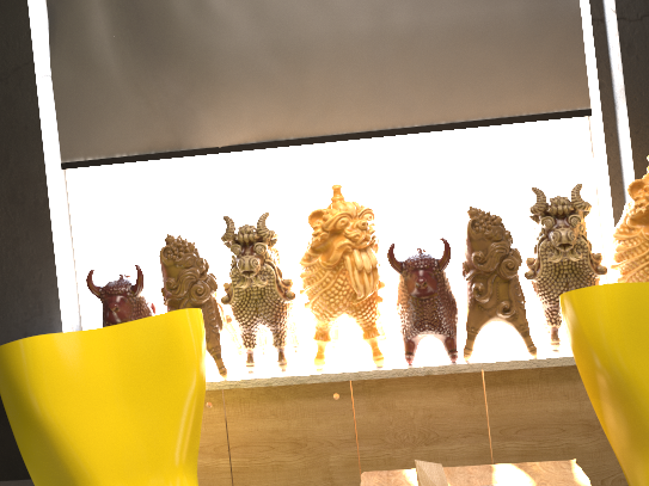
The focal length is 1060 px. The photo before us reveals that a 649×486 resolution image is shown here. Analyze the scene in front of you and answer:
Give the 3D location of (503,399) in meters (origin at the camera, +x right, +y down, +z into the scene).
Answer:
(0.61, 0.53, 3.82)

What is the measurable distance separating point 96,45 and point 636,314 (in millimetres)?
2415

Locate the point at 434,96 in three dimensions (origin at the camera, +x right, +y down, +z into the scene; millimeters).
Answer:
(443, -592, 4281)

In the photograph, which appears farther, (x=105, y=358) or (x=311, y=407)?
(x=311, y=407)

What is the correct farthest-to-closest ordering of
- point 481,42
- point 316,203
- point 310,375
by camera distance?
point 316,203 > point 481,42 > point 310,375

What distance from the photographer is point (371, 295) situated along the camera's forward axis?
378 centimetres

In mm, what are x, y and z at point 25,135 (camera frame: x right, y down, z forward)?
(-1265, -448, 4381)

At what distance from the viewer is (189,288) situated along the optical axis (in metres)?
3.76

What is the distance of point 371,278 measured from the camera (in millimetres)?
3696

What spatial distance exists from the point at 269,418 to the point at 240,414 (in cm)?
10

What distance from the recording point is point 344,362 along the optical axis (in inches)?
155

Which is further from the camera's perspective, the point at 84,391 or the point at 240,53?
the point at 240,53

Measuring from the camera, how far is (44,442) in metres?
3.04

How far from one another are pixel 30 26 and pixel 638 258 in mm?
2550

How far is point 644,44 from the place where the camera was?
13.1 feet

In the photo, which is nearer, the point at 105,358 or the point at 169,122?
the point at 105,358

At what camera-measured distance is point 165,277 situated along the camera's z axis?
378 cm

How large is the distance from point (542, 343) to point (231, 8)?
176cm

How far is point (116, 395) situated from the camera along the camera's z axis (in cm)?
318

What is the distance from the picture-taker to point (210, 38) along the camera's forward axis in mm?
4262

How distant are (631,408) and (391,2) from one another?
1.92 m

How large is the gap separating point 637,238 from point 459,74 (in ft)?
3.34

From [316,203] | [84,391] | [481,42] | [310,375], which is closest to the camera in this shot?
[84,391]
